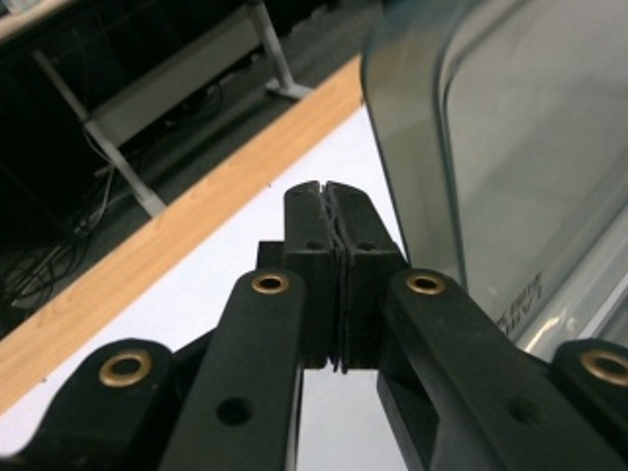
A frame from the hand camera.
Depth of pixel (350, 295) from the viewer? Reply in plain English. 0.09 metres or so.
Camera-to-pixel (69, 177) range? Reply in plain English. Depth: 1.63 metres.
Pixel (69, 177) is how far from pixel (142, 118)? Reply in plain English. Around 0.39 metres, point to point.
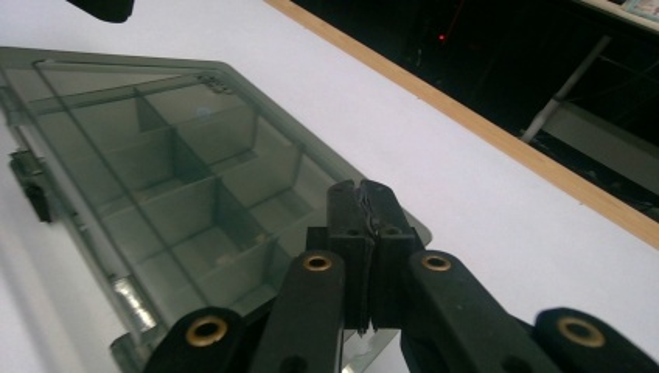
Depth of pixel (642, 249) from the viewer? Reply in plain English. 0.30 metres or so.
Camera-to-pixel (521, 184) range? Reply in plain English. Depth: 0.33 metres.
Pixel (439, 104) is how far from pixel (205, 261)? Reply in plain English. Around 0.38 metres, point to point.
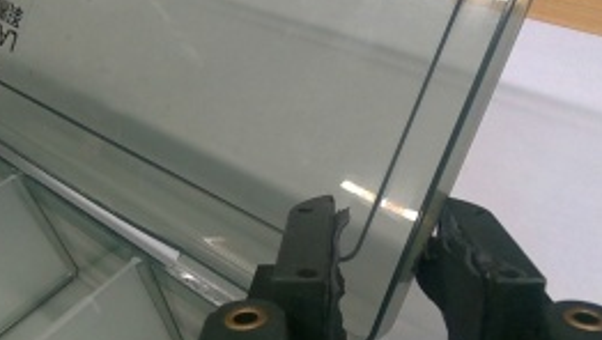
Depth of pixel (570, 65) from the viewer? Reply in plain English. 0.23 metres or so.
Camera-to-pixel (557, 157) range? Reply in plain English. Depth: 0.18 metres.
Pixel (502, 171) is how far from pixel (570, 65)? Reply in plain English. Around 0.09 metres, point to point.
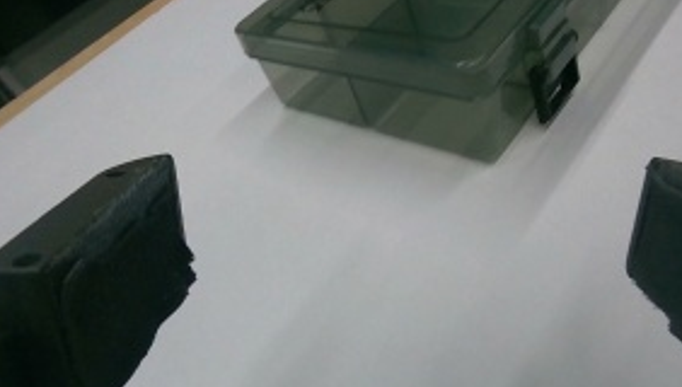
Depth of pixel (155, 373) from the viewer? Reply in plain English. 0.18 metres or so.
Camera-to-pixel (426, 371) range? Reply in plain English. Depth: 0.15 metres.
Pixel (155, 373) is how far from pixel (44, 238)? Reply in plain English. Around 0.13 metres, point to point.
